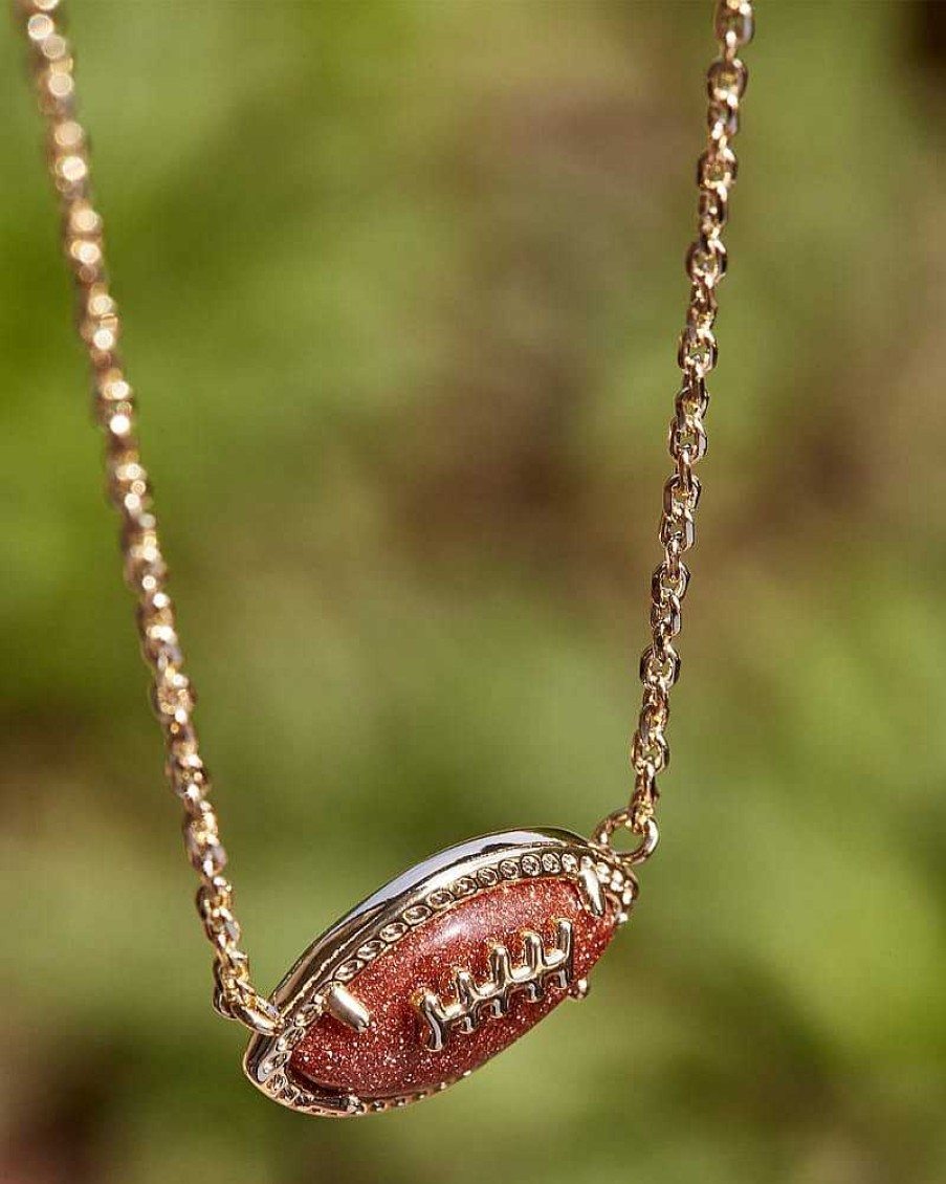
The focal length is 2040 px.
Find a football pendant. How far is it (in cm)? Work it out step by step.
Pixel: (439, 972)
Endpoints: (262, 1090), (617, 858)
Size in the image = √((617 − 262)² + (1090 − 858)²) = 424 px
Actual size ≈ 1.5 cm
Distance from the camera = focal length × actual size / size in the image = 2040 × 1.5 / 424 = 7.2 cm
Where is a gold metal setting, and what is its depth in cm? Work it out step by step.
Pixel: (399, 922)
Endpoints: (246, 1068), (591, 845)
Size in the image = √((591 − 246)² + (1068 − 845)²) = 411 px
Actual size ≈ 1.5 cm
Distance from the camera = focal length × actual size / size in the image = 2040 × 1.5 / 411 = 7.4 cm
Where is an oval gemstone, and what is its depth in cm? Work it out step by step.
Pixel: (437, 978)
Endpoints: (307, 1080), (612, 904)
Size in the image = √((612 − 307)² + (1080 − 904)²) = 352 px
Actual size ≈ 1.3 cm
Distance from the camera = focal length × actual size / size in the image = 2040 × 1.3 / 352 = 7.5 cm
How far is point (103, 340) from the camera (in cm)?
6.4
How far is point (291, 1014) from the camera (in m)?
0.072
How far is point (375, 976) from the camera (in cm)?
7.2
